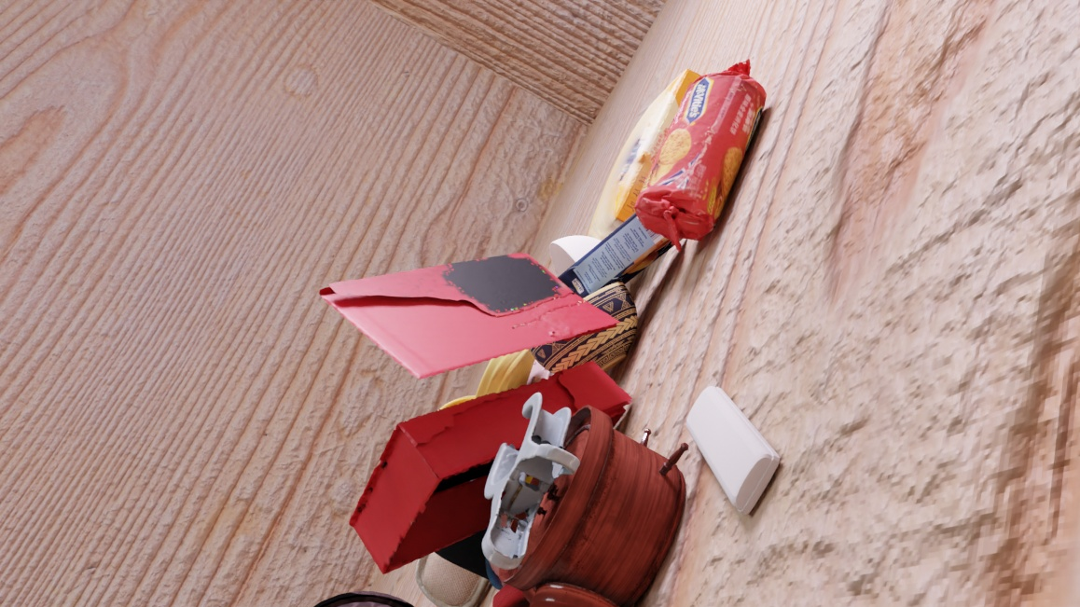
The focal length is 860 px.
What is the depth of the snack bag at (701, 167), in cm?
76.6
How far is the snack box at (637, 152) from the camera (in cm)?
96.8
